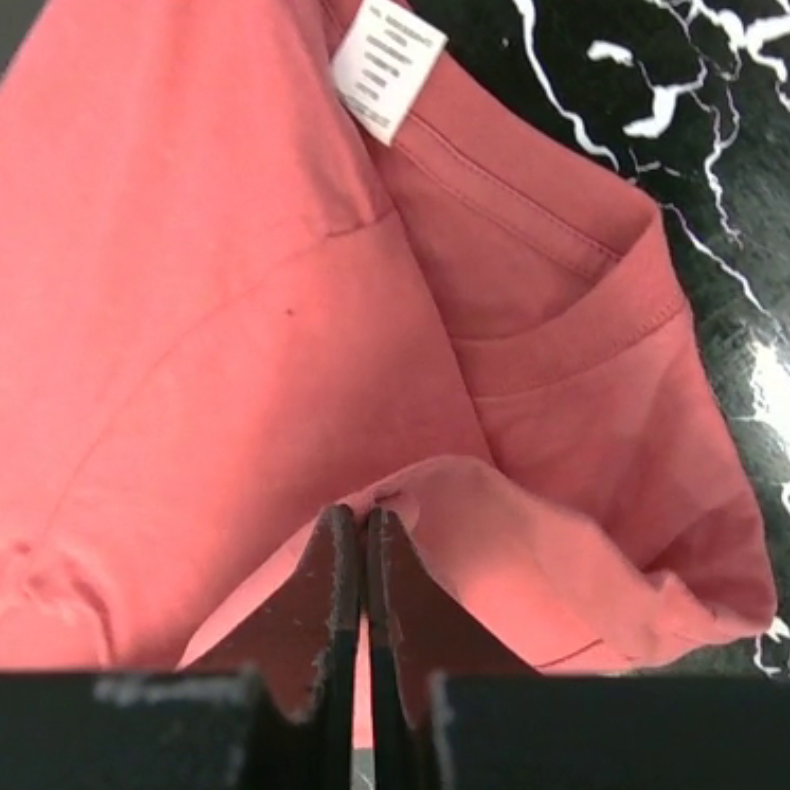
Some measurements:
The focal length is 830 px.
Suppose two grippers wait at opposite side edges of the image. Which one, left or right, has the longer reach to the salmon t-shirt at (168, 316)?
right
Does the left side of the frame lie nearer to the salmon t-shirt at (168, 316) than the right side does?
yes
